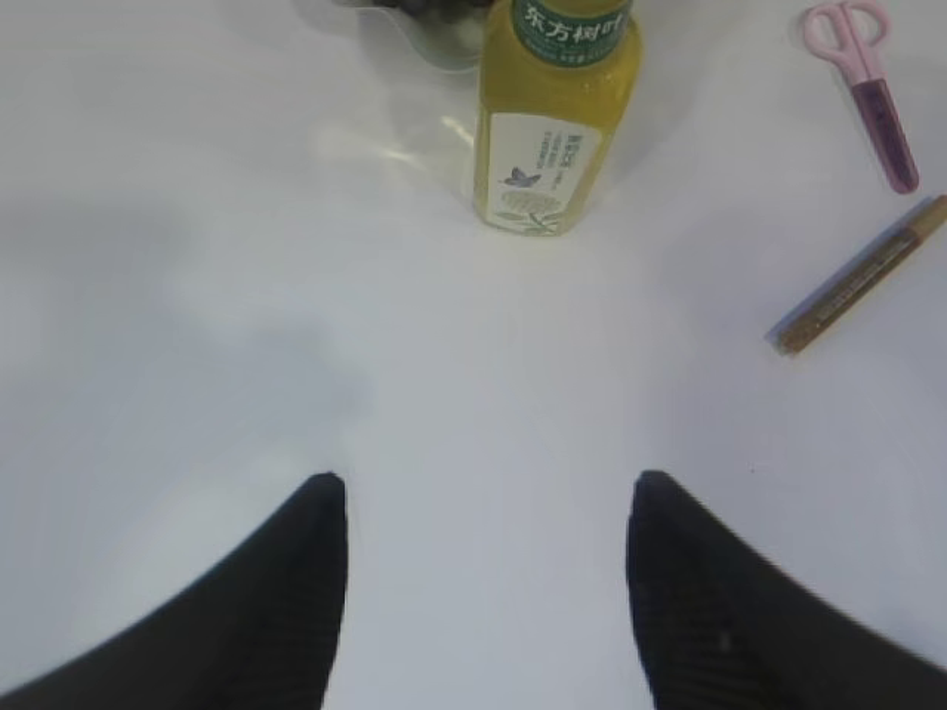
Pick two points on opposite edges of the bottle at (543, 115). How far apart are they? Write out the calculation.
Actual size ≈ 5.4 cm
Edges: (480, 112), (619, 119)
Size in the image = sqrt((619 - 480)^2 + (119 - 112)^2) = 139 px
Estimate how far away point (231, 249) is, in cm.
39.3
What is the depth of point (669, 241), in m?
0.402
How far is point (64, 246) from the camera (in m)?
0.391
